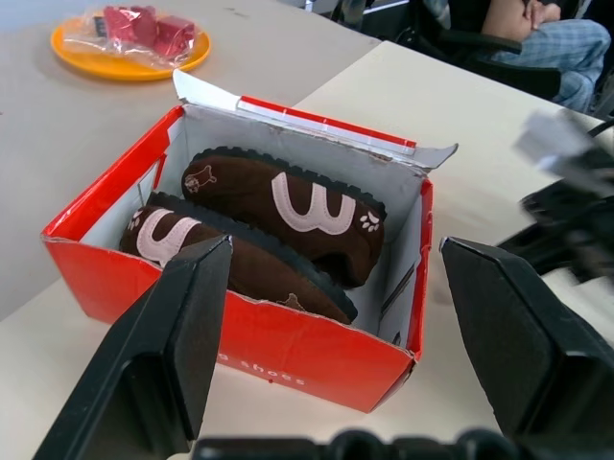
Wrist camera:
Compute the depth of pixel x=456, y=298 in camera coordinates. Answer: Approx. 9.7 centimeters
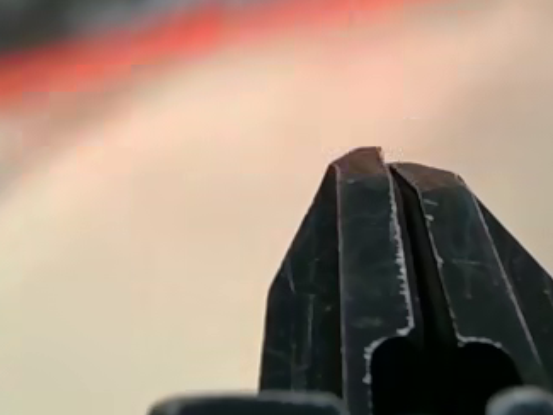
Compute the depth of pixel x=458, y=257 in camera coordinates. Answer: Approx. 6.9 centimeters
